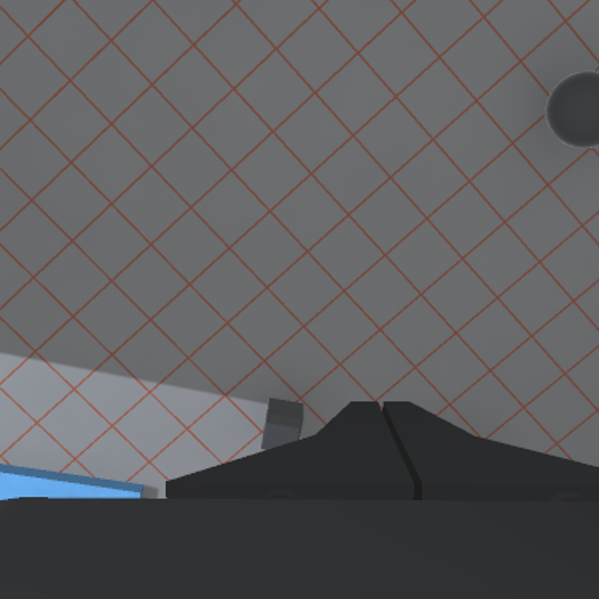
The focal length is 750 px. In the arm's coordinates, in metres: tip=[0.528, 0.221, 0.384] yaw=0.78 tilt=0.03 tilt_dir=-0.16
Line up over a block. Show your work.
Block: at (282, 422)
Going straight down, the gripper lands at: (329, 203)
Gap right in the picture ~ -0.028 m
Gap up in the picture ~ -0.128 m
Picture right, in the arm's axes = (cos(yaw), sin(yaw)) = (cos(0.78), sin(0.78)) = (0.711, 0.703)
Picture up, in the arm's axes = (-sin(yaw), cos(yaw)) = (-0.703, 0.711)
Move = gap right * picture right + gap up * picture up = -0.028 * (0.711, 0.703) + (-0.128) * (-0.703, 0.711) = (0.070, -0.111) m
Target = tip + move = (0.528, 0.221) + (0.070, -0.111) = (0.598, 0.110) m
Length of the move = sqrt(0.070**2 + (-0.111)**2) = 0.131 m
Already lined up (within 0.02 m)? 0.131 >= 0.02, so no
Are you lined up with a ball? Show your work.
Ball: at (587, 109)
Going straight down, the gripper lands at: (329, 203)
Gap right in the picture ~ 0.136 m
Gap up in the picture ~ 0.057 m
Picture right, in the arm's axes = (cos(yaw), sin(yaw)) = (cos(0.78), sin(0.78)) = (0.711, 0.703)
Picture up, in the arm's axes = (-sin(yaw), cos(yaw)) = (-0.703, 0.711)
Move = gap right * picture right + gap up * picture up = 0.136 * (0.711, 0.703) + 0.057 * (-0.703, 0.711) = (0.057, 0.136) m
Target = tip + move = (0.528, 0.221) + (0.057, 0.136) = (0.585, 0.357) m
Length of the move = sqrt(0.057**2 + 0.136**2) = 0.147 m
Lined up (within 0.02 m)? 0.147 >= 0.02, so no
